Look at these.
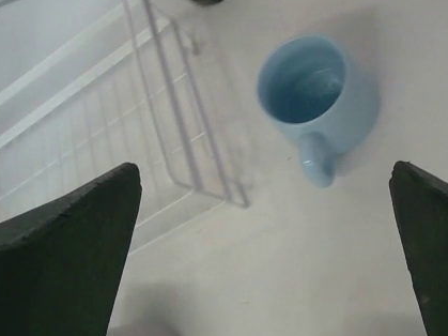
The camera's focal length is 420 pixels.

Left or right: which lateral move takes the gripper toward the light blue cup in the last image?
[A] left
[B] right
[B]
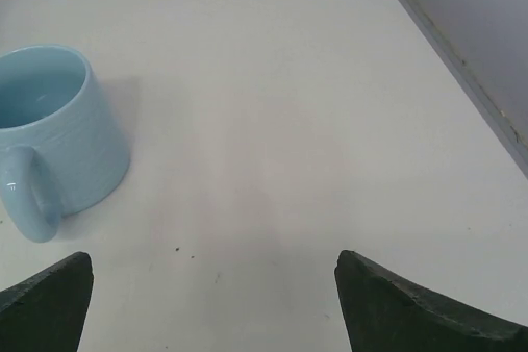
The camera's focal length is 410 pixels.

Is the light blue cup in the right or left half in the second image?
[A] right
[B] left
[B]
